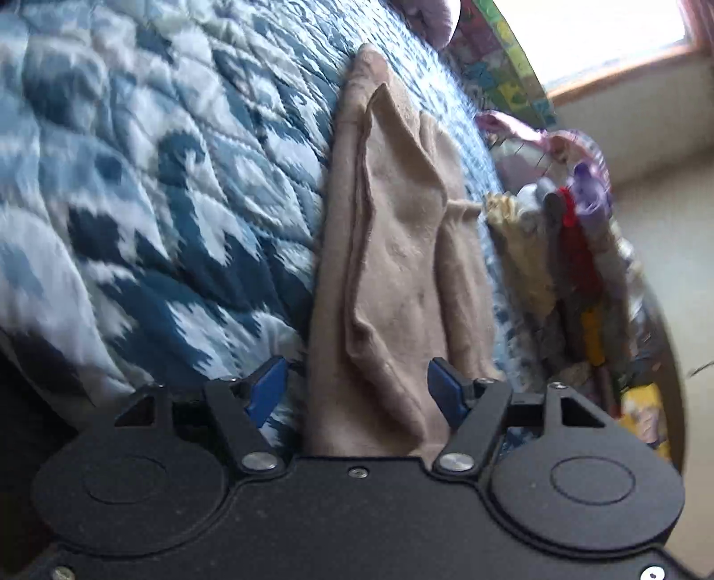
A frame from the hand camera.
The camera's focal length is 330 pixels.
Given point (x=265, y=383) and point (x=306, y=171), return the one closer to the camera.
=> point (x=265, y=383)
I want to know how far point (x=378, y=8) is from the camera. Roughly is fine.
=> 66cm
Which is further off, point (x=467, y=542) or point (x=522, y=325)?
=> point (x=522, y=325)
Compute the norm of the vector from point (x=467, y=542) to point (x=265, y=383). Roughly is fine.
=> 8cm
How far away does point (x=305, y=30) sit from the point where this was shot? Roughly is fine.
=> 27cm
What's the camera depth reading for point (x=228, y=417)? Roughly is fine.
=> 7cm
